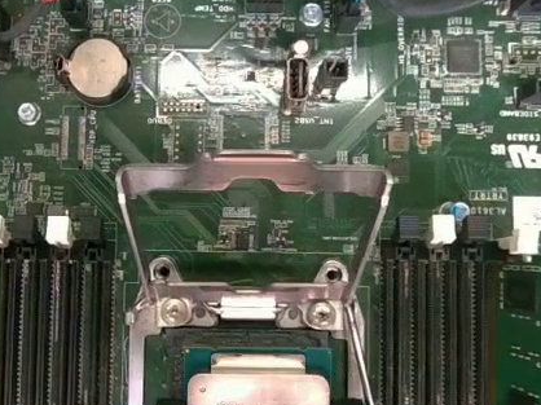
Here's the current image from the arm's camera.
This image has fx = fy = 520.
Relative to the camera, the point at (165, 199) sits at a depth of 0.168 m.
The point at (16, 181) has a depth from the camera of 0.165 m.
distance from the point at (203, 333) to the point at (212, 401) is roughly 0.021 m
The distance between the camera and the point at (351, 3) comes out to 0.163 m.
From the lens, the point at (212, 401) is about 0.151 m away.
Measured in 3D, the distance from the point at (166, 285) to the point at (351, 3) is 0.106 m.
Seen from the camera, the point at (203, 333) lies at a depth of 0.158 m.
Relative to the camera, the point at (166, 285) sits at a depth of 0.163 m.
